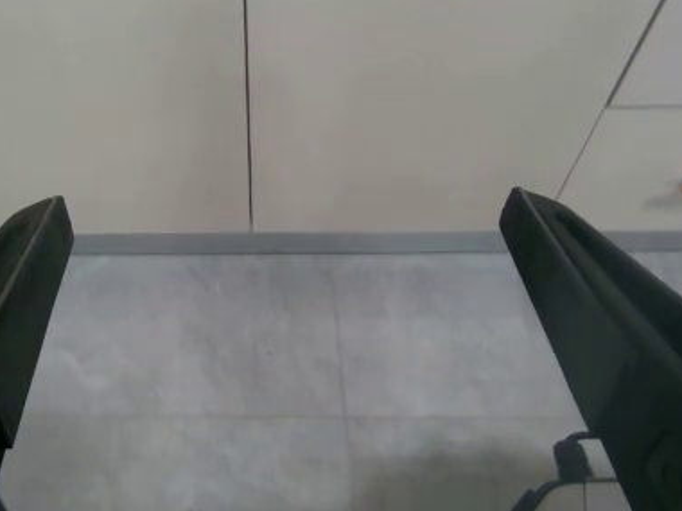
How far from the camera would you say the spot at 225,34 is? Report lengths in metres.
About 0.602 metres.
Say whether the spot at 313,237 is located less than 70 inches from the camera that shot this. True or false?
True.
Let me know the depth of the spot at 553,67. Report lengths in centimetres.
About 68.9 centimetres.
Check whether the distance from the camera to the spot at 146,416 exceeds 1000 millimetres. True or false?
False.
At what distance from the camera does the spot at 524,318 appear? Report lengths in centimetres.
About 96.7 centimetres.
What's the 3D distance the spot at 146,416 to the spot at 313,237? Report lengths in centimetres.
About 38.8 centimetres.
